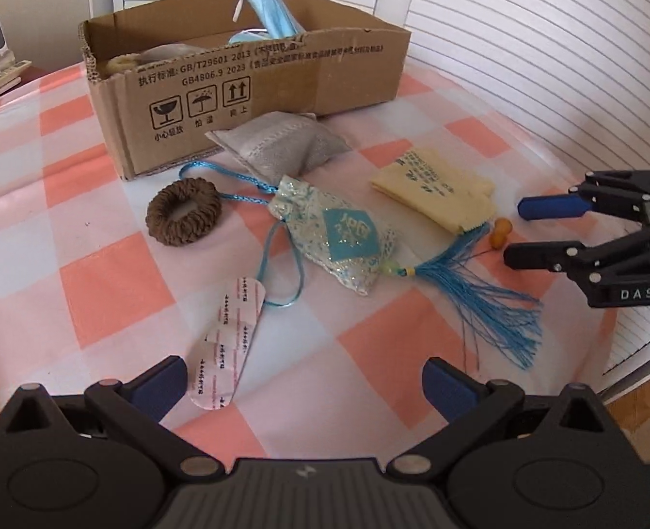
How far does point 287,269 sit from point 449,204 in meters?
0.126

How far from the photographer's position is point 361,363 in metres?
0.164

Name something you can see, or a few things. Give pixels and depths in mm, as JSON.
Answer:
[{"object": "plaster strip", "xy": [224, 344], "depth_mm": 159}, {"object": "cardboard box", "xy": [261, 88], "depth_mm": 223}]

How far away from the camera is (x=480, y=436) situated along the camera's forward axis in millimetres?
66

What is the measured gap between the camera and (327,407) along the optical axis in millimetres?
148

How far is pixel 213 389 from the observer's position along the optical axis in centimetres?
14.5

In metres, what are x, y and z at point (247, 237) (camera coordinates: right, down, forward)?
(-0.043, -0.016, 0.200)

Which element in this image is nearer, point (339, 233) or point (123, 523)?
point (123, 523)

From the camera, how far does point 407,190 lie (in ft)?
0.769

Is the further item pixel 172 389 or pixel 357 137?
pixel 357 137

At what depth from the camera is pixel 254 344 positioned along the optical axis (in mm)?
162

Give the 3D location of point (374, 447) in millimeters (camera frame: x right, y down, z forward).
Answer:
(22, 78, 140)

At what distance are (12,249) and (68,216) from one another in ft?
0.147

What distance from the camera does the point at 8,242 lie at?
0.165 metres

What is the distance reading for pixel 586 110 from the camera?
392mm

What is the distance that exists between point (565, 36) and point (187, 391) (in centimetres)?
57.6

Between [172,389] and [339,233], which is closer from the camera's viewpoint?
[172,389]

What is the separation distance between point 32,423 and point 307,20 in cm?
44.6
